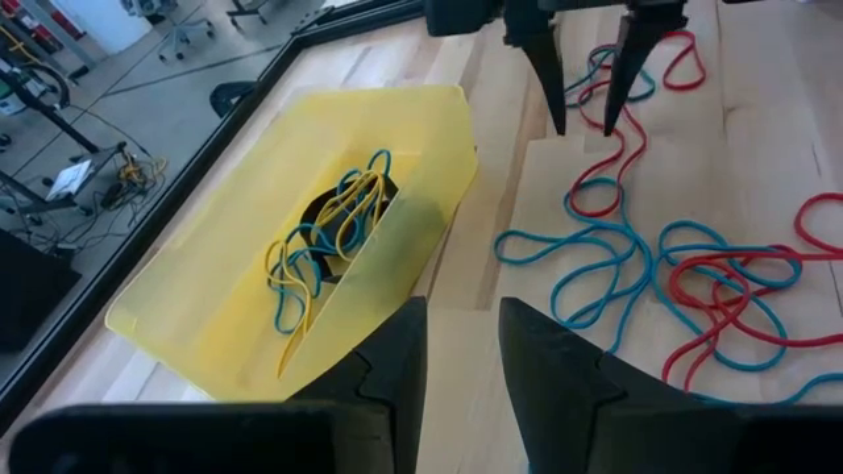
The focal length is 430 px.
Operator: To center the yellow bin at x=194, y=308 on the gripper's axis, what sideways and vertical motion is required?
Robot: The gripper should go 202 mm to the left and 117 mm down.
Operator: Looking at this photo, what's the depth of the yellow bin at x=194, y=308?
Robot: Looks like 350 mm.
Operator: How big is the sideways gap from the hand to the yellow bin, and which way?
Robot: Probably 202 mm to the left.
